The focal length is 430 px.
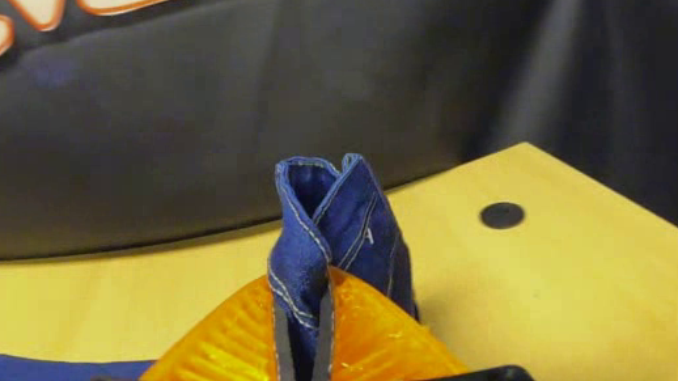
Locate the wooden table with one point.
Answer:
[640, 314]

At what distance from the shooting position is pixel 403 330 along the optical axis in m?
0.113

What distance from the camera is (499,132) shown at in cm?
60.8

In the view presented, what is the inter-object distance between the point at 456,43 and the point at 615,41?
356 millimetres

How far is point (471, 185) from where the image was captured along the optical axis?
1.815 feet

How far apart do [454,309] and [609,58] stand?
1.870 ft

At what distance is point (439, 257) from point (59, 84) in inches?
18.25

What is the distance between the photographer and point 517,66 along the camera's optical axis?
0.559m

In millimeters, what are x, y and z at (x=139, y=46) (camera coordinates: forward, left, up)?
(380, 212, 164)

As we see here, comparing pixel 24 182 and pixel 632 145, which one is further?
pixel 632 145

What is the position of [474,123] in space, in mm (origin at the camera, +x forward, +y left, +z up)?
(575, -196, 101)

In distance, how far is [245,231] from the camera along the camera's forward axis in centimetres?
54.0

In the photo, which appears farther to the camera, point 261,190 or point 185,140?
point 261,190

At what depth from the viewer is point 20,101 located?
0.363 m

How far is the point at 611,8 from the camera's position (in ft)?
1.794

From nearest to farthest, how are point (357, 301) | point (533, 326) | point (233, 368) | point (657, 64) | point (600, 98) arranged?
point (233, 368) → point (357, 301) → point (533, 326) → point (657, 64) → point (600, 98)

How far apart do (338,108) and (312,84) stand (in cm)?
4.7

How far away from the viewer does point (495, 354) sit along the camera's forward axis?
1.019 ft
